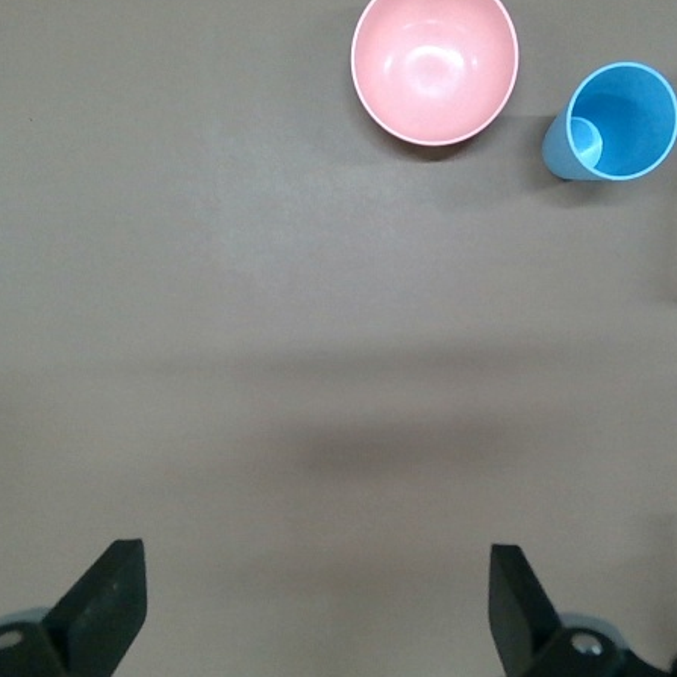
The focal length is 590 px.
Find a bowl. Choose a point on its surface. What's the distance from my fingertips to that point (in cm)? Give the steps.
Where the fingertips would meet: at (322, 556), depth: about 16.4 cm
Bowl: at (436, 46), depth: about 50.5 cm
Ahead = object depth - fingertip depth = 50.5 - 16.4 = 34.1 cm
Right of the fingertips: about 7.6 cm
Down from the fingertips: about -31.7 cm
Total distance = sqrt(ahead^2 + right^2 + down^2) = sqrt(34.1^2 + 7.6^2 + (-31.7)^2) = 47.2 cm
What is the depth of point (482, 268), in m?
0.547
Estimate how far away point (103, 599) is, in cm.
12.5
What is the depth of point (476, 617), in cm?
59.7
